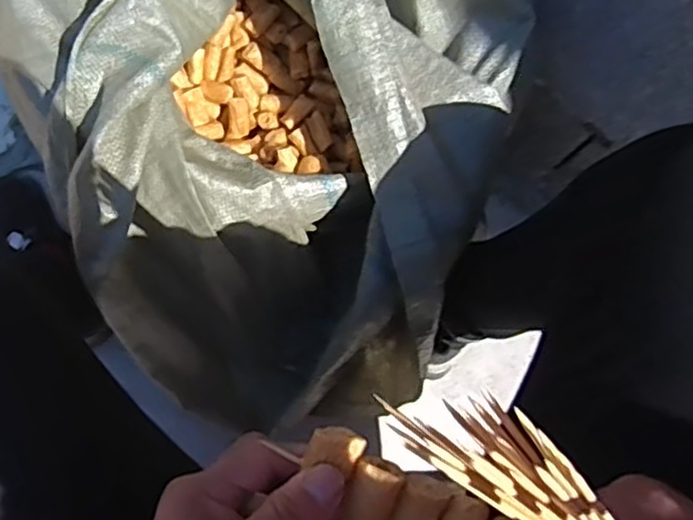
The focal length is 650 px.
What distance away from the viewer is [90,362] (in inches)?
15.85

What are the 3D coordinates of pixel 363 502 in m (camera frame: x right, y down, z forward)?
(0.003, 0.105, 0.306)

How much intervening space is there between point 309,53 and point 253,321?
0.985 ft

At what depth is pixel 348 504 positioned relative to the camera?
1.007 feet

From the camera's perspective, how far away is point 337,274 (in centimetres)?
75.7

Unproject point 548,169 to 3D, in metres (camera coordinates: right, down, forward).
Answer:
(0.240, -0.119, 0.893)

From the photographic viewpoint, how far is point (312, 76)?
2.323 feet

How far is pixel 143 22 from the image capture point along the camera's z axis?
55.3cm

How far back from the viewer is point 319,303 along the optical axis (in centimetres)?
76.1

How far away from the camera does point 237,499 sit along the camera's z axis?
301 mm

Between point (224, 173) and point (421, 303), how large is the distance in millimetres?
220

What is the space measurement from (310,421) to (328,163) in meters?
0.29

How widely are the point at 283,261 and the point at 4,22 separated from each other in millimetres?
398

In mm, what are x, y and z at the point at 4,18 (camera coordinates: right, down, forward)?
(-363, -258, 610)

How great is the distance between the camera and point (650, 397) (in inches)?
16.57

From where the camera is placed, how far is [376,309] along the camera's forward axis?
661mm

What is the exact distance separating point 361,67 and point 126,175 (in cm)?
23.6
